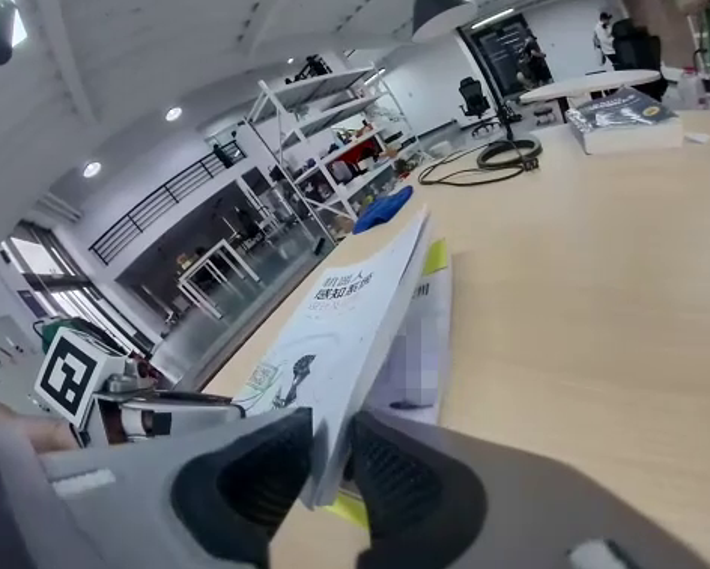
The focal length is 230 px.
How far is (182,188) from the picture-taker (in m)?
5.723

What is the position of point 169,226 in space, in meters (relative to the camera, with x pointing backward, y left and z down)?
(-5.479, 5.499, -1.833)

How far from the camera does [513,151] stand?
1.349 feet

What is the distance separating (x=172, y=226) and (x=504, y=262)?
8.001 m

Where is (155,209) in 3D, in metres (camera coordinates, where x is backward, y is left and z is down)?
(-5.196, 5.849, -2.336)

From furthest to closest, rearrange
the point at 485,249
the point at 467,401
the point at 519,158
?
the point at 519,158, the point at 485,249, the point at 467,401

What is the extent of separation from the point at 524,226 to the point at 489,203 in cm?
9.8

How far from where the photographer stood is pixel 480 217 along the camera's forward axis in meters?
0.298

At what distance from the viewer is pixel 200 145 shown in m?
5.987

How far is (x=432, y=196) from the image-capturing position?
460 millimetres

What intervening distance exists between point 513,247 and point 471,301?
0.283 ft

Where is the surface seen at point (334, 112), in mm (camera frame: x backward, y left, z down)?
(-2133, 180, -1849)

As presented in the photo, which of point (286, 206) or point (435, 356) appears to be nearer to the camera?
point (435, 356)

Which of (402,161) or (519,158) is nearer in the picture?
(519,158)

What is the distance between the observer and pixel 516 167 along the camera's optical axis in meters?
0.353

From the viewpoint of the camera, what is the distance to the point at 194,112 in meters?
5.423

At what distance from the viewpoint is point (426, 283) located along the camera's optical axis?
0.224 meters

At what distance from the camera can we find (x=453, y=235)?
0.983 feet

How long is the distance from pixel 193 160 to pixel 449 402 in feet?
28.900

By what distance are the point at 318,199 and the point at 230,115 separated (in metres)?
5.803

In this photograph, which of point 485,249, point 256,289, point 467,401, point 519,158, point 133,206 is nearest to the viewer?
point 467,401

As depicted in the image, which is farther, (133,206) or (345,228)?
(133,206)

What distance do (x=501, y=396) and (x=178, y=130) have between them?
30.446 feet
